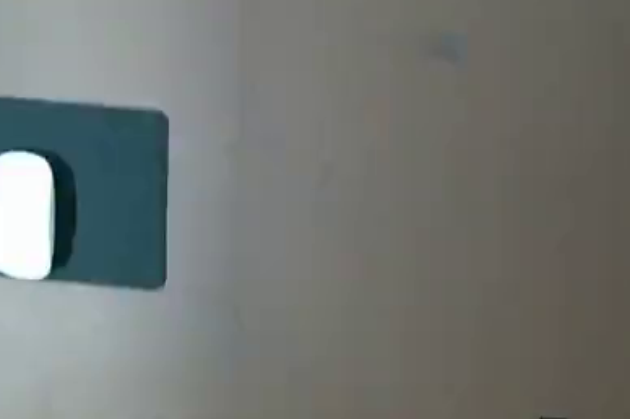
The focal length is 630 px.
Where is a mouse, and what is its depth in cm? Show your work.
Pixel: (20, 176)
Opposite edges: (18, 151), (18, 278)
Size in the image = 278 - 151 = 127 px
True size ~ 11.4 cm
Depth = focal length * true size / size in the image = 630 * 11.4 / 127 = 56.6 cm
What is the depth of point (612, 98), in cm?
53.4
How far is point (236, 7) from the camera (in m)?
0.526
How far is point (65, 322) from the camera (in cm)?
58.2
